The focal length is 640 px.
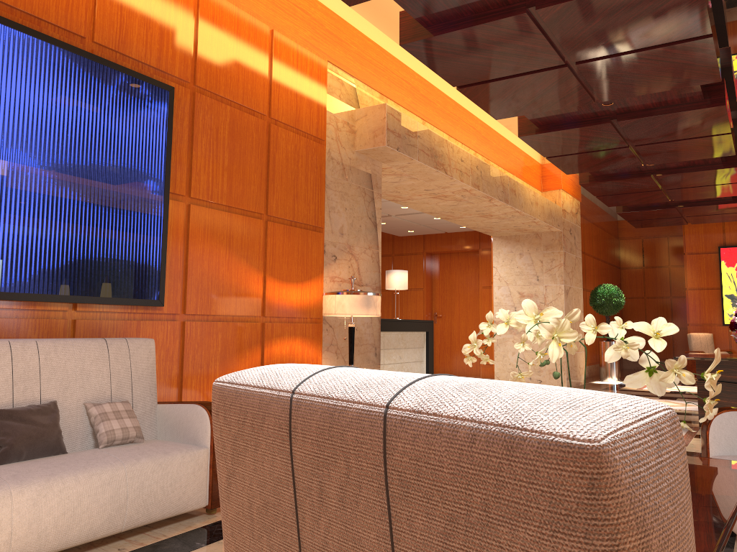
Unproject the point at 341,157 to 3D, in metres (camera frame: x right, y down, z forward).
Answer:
(-0.26, -0.89, 6.06)

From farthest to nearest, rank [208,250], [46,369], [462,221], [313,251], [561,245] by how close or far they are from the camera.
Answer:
[561,245] → [462,221] → [313,251] → [208,250] → [46,369]

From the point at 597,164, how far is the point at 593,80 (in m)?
3.16

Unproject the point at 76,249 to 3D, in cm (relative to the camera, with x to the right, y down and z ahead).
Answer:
(-163, 0, 357)

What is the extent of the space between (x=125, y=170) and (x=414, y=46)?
8.35 ft

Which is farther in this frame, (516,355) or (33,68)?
(516,355)

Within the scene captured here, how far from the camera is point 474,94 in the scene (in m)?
6.22

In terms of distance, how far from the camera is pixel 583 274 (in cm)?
1368

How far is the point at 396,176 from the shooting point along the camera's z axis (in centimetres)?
729

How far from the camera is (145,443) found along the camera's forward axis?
10.9ft

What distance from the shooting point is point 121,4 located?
3.98 meters

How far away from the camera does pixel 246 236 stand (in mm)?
4821

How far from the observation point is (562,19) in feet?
15.4

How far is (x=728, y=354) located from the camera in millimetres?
7256

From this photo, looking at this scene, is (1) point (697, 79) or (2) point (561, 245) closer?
(1) point (697, 79)

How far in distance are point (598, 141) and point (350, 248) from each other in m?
3.62

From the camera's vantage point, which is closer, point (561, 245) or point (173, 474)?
point (173, 474)

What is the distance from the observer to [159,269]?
405 centimetres

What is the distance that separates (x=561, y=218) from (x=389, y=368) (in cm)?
416

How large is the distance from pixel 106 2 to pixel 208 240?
1.63 meters

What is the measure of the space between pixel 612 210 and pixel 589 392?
58.0ft

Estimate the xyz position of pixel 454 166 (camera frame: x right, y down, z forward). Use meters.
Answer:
(1.00, -0.98, 7.42)

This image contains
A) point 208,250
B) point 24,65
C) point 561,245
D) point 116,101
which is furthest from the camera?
point 561,245
